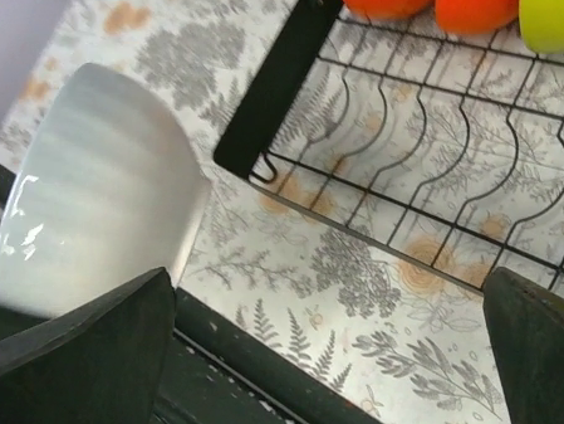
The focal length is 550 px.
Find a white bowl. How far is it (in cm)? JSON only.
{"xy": [108, 198], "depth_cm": 20.2}
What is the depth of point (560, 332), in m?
0.10
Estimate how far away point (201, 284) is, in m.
0.47
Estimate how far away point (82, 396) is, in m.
0.10
